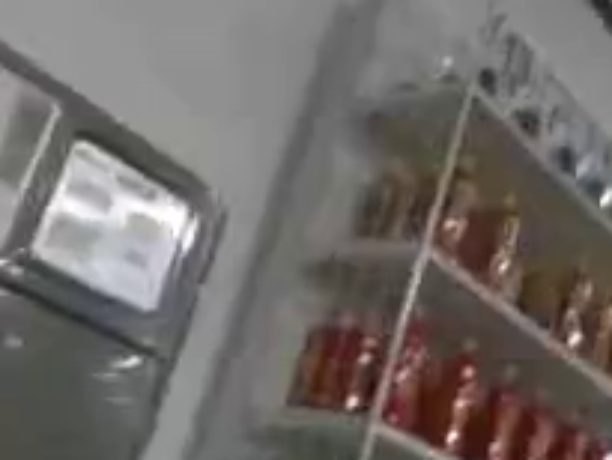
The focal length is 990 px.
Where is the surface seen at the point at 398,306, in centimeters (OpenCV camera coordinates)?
(18.0, 14.4, 187.0)

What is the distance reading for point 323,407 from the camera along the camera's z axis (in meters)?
1.84

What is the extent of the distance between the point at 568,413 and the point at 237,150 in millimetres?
1065

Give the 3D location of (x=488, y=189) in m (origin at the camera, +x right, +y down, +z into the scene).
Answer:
(0.393, -0.086, 2.091)

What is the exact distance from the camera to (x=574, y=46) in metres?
2.88

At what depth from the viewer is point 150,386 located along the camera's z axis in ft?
2.38

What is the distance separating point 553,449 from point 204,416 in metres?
0.87

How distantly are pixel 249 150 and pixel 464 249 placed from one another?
47.8cm

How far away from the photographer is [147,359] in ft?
2.37

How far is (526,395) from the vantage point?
2281 millimetres

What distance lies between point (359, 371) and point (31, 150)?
1259mm

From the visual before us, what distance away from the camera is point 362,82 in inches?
83.84

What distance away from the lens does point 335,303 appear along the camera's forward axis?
77.76 inches

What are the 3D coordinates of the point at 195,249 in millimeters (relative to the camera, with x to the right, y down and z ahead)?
(-79, 15, 755)

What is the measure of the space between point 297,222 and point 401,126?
28.9cm

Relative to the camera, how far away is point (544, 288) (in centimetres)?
228.2

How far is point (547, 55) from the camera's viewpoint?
2788mm
